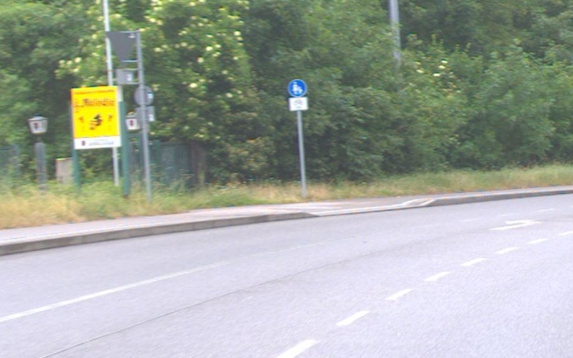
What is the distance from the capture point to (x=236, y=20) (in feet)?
176

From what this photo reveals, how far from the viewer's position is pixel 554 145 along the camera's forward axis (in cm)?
7723

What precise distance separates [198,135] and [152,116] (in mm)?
3246

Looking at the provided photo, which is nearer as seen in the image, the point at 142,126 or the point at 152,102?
the point at 142,126

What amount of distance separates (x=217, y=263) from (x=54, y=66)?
29.4 meters

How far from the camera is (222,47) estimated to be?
53.3 m

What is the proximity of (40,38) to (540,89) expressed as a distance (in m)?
26.8

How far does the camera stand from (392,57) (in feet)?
199

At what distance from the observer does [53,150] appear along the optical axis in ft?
180

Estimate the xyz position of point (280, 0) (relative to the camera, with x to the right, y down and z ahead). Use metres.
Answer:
(-0.15, -4.47, 55.30)

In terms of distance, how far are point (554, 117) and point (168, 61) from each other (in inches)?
1059

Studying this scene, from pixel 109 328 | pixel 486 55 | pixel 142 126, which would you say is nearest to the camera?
pixel 109 328

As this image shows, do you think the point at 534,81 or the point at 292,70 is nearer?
the point at 292,70

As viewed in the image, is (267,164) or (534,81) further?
(534,81)

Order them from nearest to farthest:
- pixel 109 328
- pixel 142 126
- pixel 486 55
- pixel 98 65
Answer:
pixel 109 328 < pixel 142 126 < pixel 98 65 < pixel 486 55

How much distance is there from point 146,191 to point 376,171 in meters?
17.8

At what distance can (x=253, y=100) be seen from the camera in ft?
179

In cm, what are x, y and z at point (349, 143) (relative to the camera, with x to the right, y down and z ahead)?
(170, -96, 5913)

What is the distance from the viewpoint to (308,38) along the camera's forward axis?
56862 millimetres

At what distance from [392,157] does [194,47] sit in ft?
29.3

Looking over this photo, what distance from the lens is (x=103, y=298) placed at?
2081cm

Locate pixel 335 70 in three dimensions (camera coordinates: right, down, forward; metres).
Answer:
(1.29, -2.86, 58.23)

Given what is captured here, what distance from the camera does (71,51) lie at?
54480 millimetres
